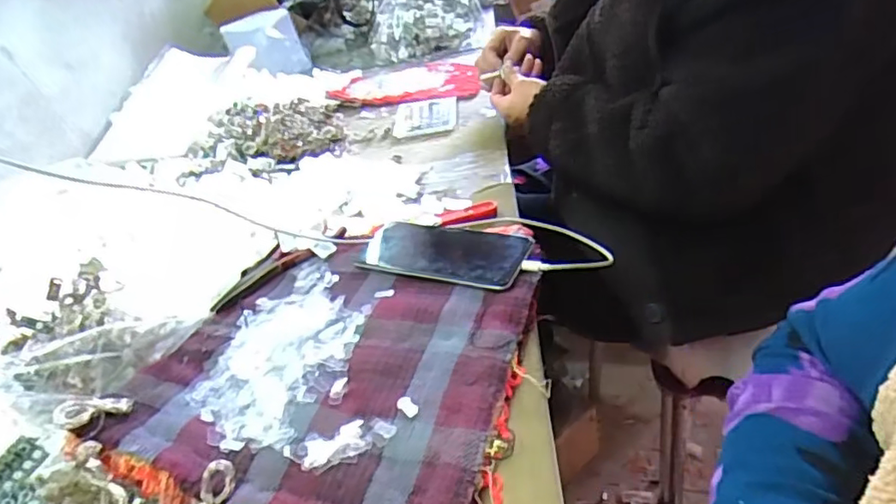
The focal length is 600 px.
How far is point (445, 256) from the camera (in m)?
0.564
